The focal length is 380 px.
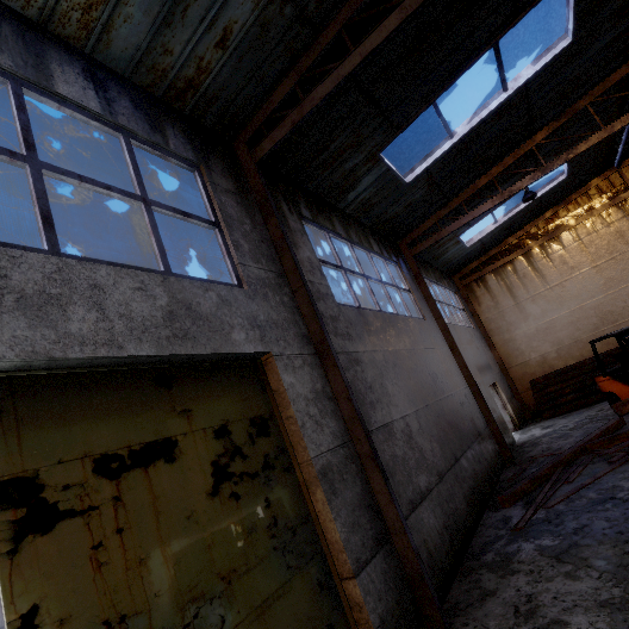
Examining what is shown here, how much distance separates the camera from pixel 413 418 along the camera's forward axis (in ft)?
24.0

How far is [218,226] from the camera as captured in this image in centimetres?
536

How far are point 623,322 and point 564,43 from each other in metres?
12.6

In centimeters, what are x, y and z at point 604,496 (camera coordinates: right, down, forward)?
(505, 318, 640)

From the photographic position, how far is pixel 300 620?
3449 mm

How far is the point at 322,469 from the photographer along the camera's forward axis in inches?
174

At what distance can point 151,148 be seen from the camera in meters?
5.04

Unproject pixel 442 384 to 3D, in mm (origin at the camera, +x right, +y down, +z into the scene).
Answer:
(3360, 1857, 9869)

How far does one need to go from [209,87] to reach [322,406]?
495 centimetres

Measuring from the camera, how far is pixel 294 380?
4877mm

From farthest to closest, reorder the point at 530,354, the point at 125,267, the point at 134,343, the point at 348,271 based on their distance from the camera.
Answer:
the point at 530,354 > the point at 348,271 > the point at 125,267 > the point at 134,343

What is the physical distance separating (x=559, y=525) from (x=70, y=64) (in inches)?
366

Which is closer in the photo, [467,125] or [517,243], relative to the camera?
[467,125]

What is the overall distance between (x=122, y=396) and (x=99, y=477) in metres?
0.68

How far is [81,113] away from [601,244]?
19.9m

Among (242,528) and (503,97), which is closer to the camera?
(242,528)

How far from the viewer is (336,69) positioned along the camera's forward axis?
579 centimetres

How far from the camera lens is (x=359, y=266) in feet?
30.7

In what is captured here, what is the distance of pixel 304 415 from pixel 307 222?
4616 millimetres

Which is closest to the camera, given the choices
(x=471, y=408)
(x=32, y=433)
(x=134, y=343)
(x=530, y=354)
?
(x=32, y=433)

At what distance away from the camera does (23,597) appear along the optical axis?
2.14 meters

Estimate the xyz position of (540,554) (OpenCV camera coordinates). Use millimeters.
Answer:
(3302, 3521, 5332)
